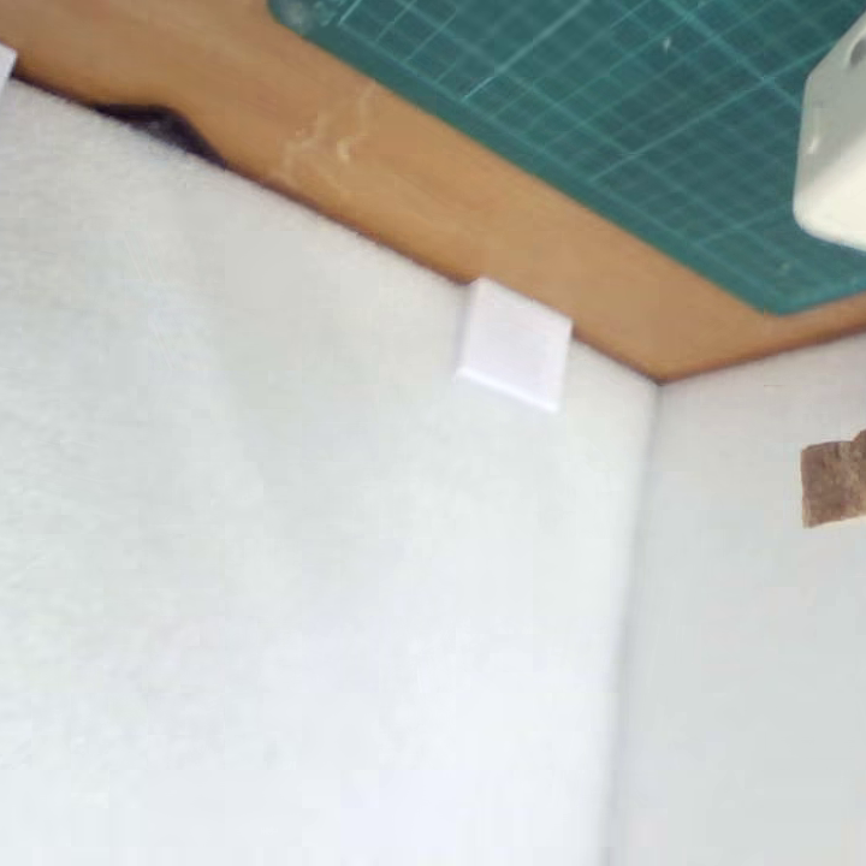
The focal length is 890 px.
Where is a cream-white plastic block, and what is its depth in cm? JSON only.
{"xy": [514, 340], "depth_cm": 54.8}
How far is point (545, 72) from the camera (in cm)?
35.5
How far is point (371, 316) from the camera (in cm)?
50.3
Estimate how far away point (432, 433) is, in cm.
51.9
